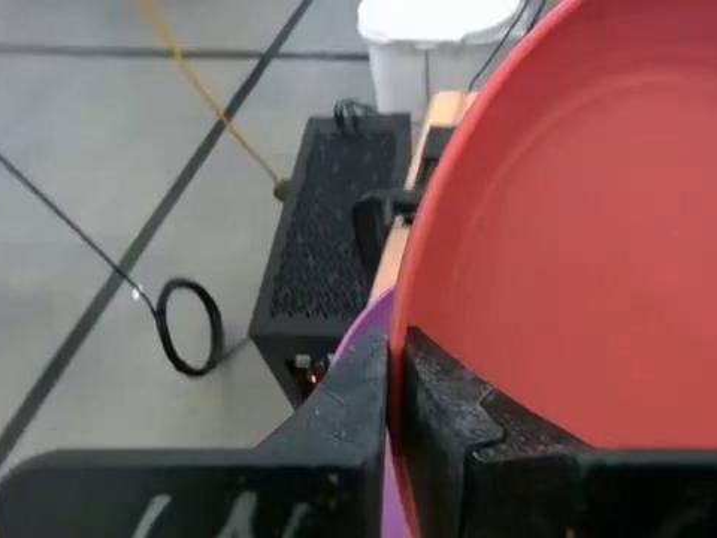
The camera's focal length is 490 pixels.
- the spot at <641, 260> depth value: 14 cm
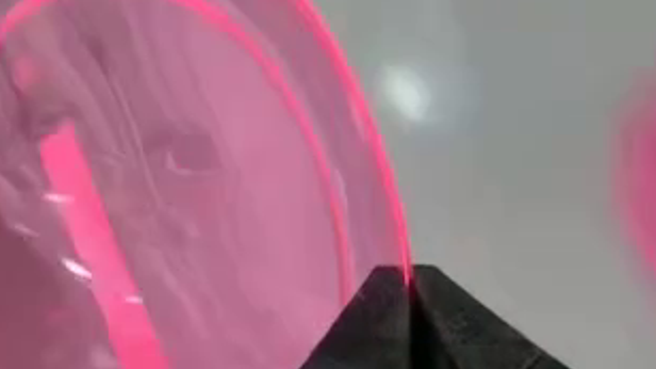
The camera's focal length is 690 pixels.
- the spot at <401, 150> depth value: 35 cm
